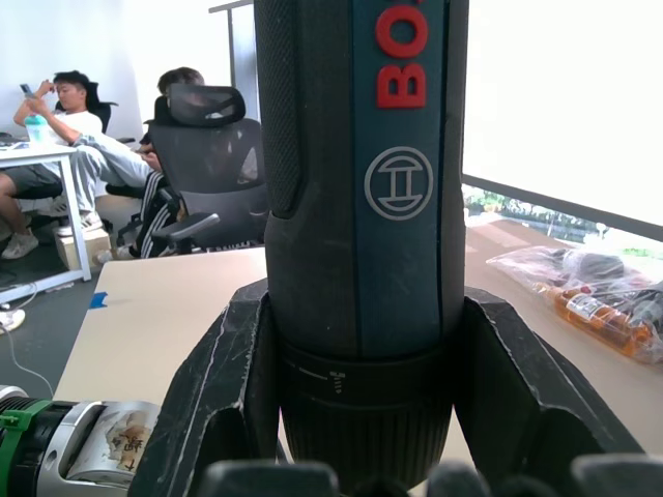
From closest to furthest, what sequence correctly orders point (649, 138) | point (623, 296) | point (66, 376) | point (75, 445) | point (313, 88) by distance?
point (313, 88), point (75, 445), point (66, 376), point (623, 296), point (649, 138)

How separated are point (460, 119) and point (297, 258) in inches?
1.37

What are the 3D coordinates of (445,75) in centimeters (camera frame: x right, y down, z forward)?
(1.7, -2.6, 6.2)

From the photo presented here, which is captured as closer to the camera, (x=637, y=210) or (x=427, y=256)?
(x=427, y=256)

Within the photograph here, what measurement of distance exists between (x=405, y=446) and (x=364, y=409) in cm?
1.4

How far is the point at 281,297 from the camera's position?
7.5 cm

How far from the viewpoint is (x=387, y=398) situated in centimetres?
7.3

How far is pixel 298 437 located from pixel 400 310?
37mm

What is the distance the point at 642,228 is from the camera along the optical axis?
770mm

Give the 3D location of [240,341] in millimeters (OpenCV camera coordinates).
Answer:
(-15, 16, 67)

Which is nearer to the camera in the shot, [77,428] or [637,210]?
[77,428]

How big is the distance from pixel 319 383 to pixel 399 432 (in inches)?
0.72

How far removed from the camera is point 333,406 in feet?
0.244

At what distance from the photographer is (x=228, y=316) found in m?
0.075

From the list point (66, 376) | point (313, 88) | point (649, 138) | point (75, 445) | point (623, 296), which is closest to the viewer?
point (313, 88)

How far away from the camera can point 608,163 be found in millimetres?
842

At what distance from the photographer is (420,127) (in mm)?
63

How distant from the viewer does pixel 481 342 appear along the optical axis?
7.2 centimetres

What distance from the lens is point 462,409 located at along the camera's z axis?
8.0 centimetres

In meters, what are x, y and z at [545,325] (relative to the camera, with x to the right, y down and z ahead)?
(0.257, 0.099, 0.490)

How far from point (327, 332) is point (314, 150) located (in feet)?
0.101

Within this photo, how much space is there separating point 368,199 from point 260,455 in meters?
0.042

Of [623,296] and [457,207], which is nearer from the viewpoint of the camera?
[457,207]
